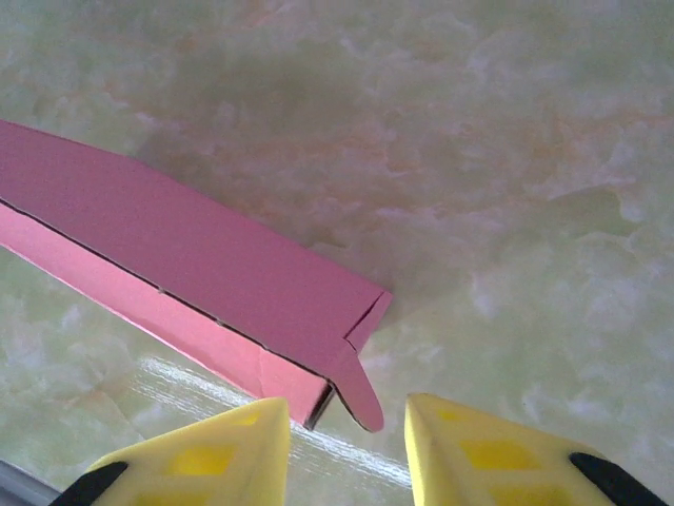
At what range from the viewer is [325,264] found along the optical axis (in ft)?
0.78

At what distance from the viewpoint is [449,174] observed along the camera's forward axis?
24.1cm

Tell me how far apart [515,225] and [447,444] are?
0.628 feet

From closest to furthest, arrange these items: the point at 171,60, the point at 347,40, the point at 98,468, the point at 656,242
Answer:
the point at 98,468 → the point at 656,242 → the point at 347,40 → the point at 171,60

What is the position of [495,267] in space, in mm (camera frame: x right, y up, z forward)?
(89, -8, 234)

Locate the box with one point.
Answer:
(200, 274)

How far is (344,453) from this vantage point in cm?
24.4

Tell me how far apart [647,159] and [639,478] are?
17.1 cm

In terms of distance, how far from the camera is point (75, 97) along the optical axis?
0.942 ft

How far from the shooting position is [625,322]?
0.725ft

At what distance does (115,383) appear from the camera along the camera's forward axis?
271 mm

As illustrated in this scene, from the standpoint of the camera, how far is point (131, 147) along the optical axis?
0.911 feet

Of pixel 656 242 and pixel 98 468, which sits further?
pixel 656 242

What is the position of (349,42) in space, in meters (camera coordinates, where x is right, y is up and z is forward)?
(0.006, 0.132, 0.255)

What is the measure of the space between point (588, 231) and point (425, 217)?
89 mm

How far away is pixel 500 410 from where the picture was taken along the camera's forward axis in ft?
0.75

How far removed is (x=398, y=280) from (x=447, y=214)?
1.89 inches

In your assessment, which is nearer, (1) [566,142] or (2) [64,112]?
(1) [566,142]
